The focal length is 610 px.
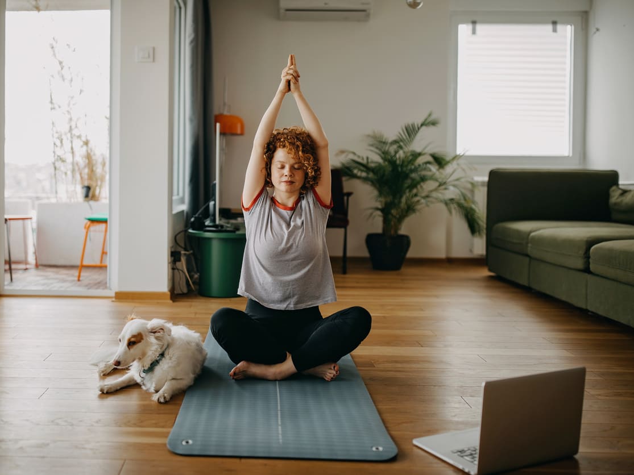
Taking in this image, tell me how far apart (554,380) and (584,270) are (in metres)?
2.08

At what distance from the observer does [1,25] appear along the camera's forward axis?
3.60m

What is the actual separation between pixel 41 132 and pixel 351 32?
2.92 m

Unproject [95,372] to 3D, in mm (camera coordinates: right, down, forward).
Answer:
(-796, 485, 2168)

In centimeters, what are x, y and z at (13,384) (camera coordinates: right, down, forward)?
(-101, 49, 200)

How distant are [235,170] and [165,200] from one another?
2.09 meters

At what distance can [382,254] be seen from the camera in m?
5.14

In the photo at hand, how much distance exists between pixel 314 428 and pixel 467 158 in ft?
14.8

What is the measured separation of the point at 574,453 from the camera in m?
1.55

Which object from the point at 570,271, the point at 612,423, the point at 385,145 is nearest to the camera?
the point at 612,423

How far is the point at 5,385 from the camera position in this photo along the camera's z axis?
1.98 m

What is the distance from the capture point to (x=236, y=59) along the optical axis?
5554mm

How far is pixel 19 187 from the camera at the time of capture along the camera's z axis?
5.51m

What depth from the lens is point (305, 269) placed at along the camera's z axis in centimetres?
208

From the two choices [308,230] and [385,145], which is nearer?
[308,230]

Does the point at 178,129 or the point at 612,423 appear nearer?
the point at 612,423

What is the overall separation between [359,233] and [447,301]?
6.86ft

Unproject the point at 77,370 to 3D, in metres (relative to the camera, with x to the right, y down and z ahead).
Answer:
(-0.87, 0.48, 2.18)

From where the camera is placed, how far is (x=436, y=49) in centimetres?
563

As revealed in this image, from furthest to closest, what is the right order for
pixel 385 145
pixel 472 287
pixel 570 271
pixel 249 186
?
pixel 385 145
pixel 472 287
pixel 570 271
pixel 249 186

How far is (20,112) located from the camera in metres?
5.25

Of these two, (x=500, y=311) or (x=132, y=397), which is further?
(x=500, y=311)

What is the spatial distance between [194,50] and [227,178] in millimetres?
1627
